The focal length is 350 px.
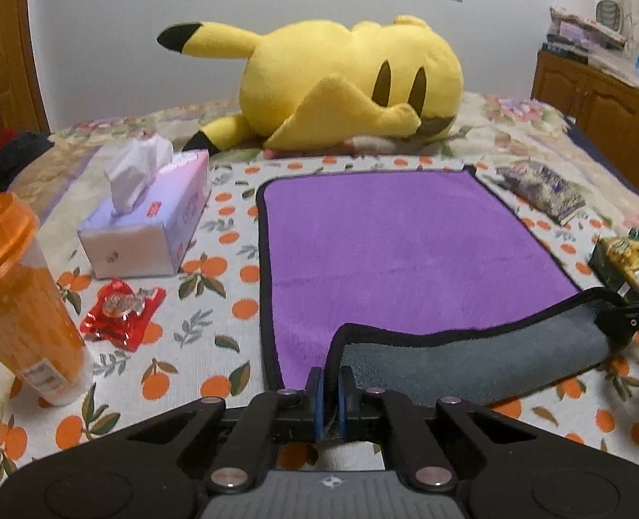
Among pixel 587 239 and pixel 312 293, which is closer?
pixel 312 293

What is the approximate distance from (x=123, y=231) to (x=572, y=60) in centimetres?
190.4

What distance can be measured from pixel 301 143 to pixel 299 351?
0.360 metres

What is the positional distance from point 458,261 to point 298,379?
183 millimetres

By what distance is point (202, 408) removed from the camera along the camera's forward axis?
3.38 inches

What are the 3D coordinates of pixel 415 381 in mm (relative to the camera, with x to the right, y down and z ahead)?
(53, 67, 178)

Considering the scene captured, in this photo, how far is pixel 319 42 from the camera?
18.47 inches

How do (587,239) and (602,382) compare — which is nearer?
(602,382)

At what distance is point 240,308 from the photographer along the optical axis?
0.257m

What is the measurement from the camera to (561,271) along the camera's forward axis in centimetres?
29.1

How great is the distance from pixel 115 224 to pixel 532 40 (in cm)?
205.0

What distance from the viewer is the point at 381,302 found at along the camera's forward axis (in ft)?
0.848

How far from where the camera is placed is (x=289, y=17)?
1244mm

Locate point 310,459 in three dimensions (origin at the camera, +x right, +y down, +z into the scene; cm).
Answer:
(-0.6, 10.9, 16.7)

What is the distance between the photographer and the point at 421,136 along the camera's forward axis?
544 millimetres

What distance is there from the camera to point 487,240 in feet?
1.064

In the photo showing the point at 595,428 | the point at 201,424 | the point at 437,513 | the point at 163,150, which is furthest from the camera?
the point at 163,150
